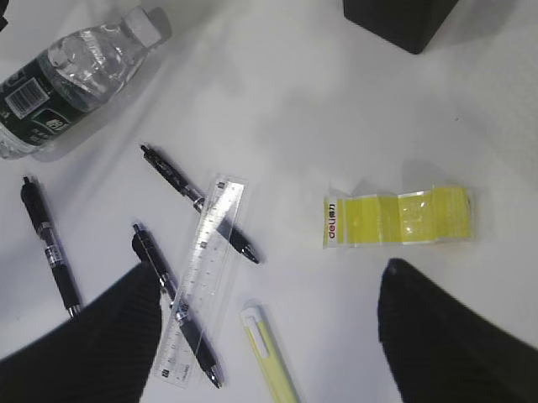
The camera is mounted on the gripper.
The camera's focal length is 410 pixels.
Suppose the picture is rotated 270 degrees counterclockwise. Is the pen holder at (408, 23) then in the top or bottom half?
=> bottom
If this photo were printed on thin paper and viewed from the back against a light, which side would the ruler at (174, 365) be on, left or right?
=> right
